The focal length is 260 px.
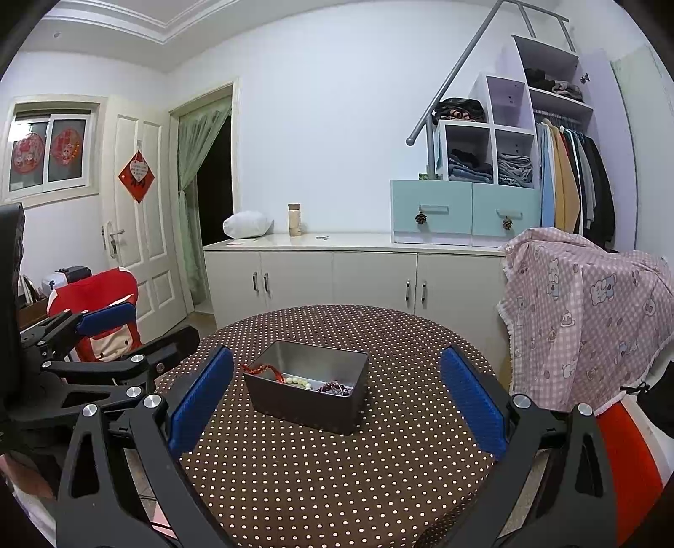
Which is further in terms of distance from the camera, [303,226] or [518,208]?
[303,226]

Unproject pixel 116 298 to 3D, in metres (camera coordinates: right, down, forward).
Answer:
(-0.896, 0.097, 0.778)

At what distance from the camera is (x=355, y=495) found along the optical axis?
0.614ft

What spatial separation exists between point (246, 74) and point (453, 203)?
1744 mm

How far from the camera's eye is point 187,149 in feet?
6.243

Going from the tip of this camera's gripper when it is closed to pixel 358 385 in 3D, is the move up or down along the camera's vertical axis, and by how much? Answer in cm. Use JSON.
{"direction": "down", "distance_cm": 9.2}

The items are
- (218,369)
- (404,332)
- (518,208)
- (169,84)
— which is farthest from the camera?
(169,84)

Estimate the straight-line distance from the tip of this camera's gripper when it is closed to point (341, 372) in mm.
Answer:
247

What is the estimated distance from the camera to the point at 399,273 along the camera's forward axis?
3.574 ft

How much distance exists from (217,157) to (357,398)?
8.053 ft

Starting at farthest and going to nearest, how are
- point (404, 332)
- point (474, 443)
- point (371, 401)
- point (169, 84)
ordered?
point (169, 84), point (404, 332), point (371, 401), point (474, 443)

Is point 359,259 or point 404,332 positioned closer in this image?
point 404,332

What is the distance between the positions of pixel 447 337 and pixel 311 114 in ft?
5.038

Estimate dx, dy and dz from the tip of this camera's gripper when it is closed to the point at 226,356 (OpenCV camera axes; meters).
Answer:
(-0.050, 0.000, -0.025)

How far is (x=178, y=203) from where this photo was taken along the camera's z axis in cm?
203.5

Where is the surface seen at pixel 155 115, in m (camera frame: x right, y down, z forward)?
(-1.544, -1.358, 1.503)

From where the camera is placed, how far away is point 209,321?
2106 mm

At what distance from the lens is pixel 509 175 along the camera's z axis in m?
0.964

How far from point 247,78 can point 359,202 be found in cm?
132.2

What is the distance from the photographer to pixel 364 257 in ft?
3.653

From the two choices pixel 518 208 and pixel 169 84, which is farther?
pixel 169 84

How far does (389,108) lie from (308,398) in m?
1.556

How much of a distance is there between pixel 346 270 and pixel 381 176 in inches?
25.74

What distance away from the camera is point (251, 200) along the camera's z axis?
5.596 ft

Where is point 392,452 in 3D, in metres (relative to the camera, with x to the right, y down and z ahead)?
(0.063, 0.200, 0.239)

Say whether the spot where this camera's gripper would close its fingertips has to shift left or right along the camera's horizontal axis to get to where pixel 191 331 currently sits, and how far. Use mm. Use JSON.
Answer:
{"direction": "left", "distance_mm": 88}

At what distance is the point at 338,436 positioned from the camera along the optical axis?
268 mm
